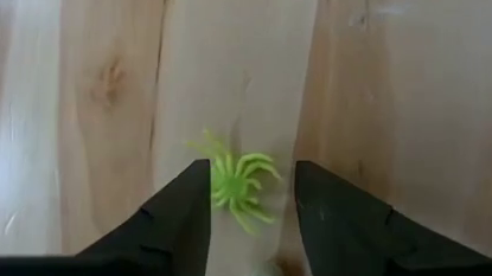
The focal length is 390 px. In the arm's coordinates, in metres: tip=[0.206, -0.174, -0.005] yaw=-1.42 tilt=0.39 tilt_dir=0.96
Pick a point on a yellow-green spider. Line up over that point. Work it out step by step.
Yellow-green spider: at (243, 187)
Where the gripper would land: (258, 172)
Gap right in the image: about -0.005 m
Gap up in the image: about -0.005 m
Image right, in the arm's axes = (cos(yaw), sin(yaw)) = (cos(-1.42), sin(-1.42)) = (0.150, -0.989)
Image up, in the arm's axes = (-sin(yaw), cos(yaw)) = (0.989, 0.150)
Move = gap right * image right + gap up * image up = -0.005 * (0.150, -0.989) + (-0.005) * (0.989, 0.150) = (-0.006, 0.004) m
Goal = tip + move = (0.206, -0.174) + (-0.006, 0.004) = (0.200, -0.170) m
Distance to move = sqrt((-0.006)^2 + 0.004^2) = 0.007 m
Lined up to begin with (within 0.02 m)? 0.007 < 0.02, so yes
